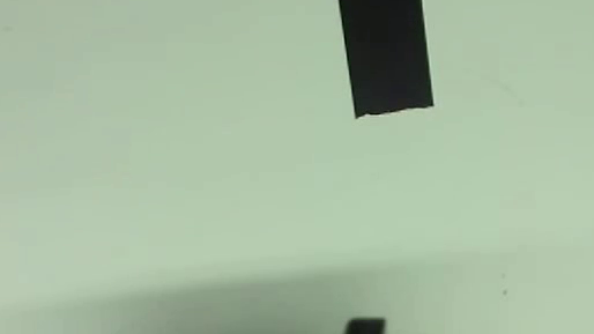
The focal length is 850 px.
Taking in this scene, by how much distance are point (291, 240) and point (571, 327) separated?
211mm

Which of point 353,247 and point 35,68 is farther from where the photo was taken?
point 353,247

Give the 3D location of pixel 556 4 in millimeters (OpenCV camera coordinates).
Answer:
(164, -104, 529)

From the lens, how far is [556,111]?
544mm

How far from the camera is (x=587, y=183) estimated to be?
1.826ft

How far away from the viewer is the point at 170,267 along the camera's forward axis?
54.4 cm

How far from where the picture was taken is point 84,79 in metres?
0.518

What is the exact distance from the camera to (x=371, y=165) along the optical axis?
1.777 feet

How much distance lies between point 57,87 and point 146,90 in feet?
0.156

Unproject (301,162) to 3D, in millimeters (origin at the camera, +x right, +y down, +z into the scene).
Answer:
(4, -2, 537)

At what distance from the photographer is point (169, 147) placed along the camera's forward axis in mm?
529

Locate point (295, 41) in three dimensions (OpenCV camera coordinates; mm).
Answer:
(1, -75, 522)

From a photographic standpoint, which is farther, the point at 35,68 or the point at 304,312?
the point at 304,312

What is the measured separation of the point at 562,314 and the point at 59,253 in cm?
33.2

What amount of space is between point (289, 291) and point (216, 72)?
146 mm

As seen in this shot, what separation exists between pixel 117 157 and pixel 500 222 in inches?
9.64

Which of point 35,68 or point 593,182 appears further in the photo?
point 593,182

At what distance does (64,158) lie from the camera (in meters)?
0.526

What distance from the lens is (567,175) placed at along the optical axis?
554mm

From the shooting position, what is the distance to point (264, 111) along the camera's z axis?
0.529 metres

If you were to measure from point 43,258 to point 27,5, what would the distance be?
0.478 feet
